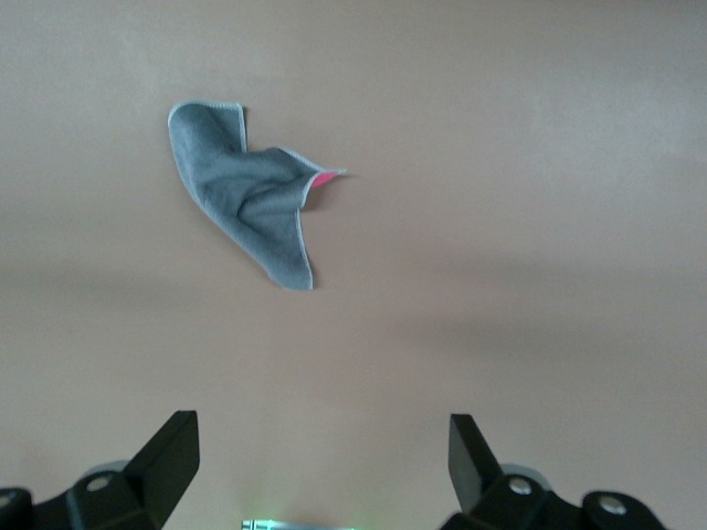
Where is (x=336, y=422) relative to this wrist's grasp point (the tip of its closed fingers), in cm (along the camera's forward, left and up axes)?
(46.2, 1.8, -16.8)

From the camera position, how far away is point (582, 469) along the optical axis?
0.65m

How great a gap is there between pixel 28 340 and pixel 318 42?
0.56 meters

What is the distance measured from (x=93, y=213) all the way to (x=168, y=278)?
12.3 centimetres

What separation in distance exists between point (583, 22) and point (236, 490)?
0.79 m

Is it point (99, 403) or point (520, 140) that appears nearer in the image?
point (520, 140)

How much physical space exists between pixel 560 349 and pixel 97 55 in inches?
27.55

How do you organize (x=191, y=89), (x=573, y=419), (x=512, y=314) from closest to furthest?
1. (x=191, y=89)
2. (x=512, y=314)
3. (x=573, y=419)

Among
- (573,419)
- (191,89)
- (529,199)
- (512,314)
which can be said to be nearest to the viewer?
(191,89)

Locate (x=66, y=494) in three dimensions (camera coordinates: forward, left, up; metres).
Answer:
(0.101, 0.069, -0.055)

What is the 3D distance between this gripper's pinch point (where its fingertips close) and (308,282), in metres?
0.40

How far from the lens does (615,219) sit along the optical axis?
55.1 centimetres

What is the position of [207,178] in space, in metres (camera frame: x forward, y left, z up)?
(0.472, 0.165, 0.098)

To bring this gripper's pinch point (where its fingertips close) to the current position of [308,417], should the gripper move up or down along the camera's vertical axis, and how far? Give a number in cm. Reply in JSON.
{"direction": "down", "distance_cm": 16.1}

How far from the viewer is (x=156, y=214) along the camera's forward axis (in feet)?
1.78

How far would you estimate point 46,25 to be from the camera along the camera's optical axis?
0.48 m

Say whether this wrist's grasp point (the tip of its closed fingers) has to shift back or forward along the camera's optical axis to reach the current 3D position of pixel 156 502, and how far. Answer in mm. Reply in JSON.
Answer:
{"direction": "back", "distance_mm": 46}

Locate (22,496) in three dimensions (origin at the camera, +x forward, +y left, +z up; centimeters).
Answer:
(10.2, 8.0, -5.5)

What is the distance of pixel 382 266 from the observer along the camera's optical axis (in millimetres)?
565

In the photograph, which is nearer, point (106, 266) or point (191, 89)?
point (191, 89)

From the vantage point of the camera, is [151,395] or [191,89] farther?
[151,395]

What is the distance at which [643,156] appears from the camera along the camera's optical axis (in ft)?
1.74

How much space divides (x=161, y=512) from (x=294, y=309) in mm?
459

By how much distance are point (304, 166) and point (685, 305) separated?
0.55 meters

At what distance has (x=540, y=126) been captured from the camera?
1.706 ft

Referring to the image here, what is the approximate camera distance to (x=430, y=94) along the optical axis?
0.51m

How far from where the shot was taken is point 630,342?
59.7cm
